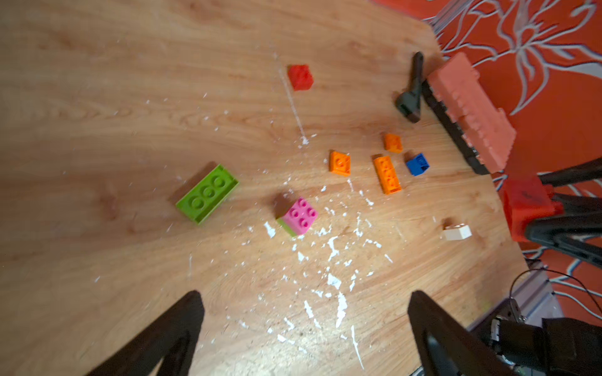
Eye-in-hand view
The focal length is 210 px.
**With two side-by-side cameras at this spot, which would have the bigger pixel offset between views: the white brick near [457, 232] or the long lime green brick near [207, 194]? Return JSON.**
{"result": "the long lime green brick"}

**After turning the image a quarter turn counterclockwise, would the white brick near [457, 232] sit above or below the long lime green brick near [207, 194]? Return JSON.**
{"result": "above"}

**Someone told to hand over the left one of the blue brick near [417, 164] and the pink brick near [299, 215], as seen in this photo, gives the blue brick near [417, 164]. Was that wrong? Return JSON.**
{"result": "yes"}

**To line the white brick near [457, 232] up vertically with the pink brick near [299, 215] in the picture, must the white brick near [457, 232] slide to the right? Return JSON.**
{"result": "no"}

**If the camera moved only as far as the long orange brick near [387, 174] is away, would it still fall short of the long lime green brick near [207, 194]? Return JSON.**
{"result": "no"}

